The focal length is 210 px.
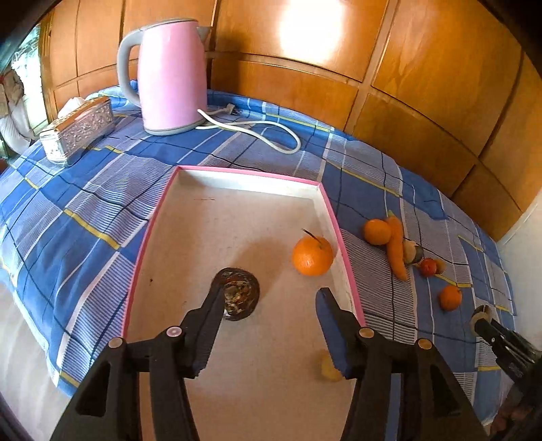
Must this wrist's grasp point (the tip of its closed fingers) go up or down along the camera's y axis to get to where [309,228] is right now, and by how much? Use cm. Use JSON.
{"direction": "up", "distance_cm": 4.4}

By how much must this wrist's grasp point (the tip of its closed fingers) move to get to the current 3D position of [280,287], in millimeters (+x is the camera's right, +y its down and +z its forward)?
(11, 13, 63)

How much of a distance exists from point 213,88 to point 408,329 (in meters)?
0.64

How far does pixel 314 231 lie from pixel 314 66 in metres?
0.40

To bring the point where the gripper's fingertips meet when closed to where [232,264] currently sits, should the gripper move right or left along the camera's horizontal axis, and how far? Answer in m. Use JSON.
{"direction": "left", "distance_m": 0.036}

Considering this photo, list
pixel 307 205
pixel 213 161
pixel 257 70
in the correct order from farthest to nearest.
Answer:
pixel 257 70
pixel 213 161
pixel 307 205

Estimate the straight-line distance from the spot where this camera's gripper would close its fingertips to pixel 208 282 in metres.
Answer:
0.08

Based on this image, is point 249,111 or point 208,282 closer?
point 208,282

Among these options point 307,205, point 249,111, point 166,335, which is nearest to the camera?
point 166,335

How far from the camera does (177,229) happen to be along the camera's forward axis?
208mm

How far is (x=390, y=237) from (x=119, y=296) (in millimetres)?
326

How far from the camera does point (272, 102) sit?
44.0cm

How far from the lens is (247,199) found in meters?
0.25

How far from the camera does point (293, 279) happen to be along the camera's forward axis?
0.20m

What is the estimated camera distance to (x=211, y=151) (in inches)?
12.48

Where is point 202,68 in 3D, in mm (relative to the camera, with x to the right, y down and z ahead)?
(-129, -324, 288)

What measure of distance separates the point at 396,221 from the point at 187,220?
0.28 m

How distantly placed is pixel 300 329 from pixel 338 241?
97mm

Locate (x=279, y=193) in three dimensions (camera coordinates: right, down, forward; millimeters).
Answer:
(13, -56, 268)

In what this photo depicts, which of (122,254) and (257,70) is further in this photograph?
(257,70)

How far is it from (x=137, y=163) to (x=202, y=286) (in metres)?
0.25

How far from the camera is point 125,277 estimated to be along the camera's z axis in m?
0.17

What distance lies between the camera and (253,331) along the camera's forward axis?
162mm

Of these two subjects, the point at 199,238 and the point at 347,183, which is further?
the point at 347,183

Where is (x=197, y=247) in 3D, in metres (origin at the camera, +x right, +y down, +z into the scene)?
(-0.072, 0.011, 0.200)

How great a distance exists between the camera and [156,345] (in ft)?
0.21

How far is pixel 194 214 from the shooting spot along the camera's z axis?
0.23m
